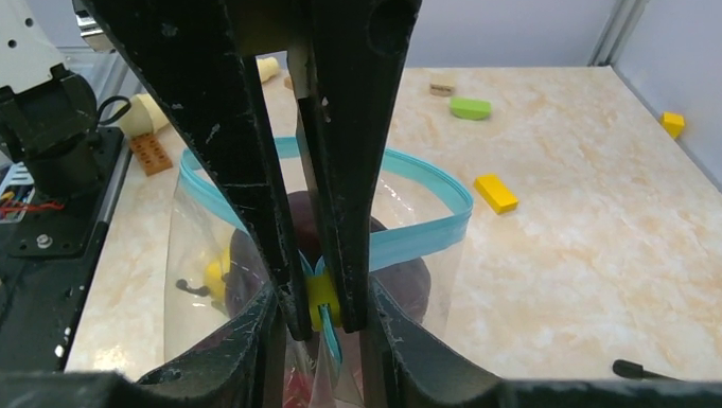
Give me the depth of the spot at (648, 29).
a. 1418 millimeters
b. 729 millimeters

b

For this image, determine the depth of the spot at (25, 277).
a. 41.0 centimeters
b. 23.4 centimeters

a

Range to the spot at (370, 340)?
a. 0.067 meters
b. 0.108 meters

b

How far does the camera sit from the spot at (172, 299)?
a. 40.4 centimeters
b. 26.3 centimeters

a

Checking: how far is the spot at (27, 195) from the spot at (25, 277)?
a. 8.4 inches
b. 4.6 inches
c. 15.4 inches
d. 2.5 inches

b

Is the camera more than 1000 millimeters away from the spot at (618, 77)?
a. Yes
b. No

b

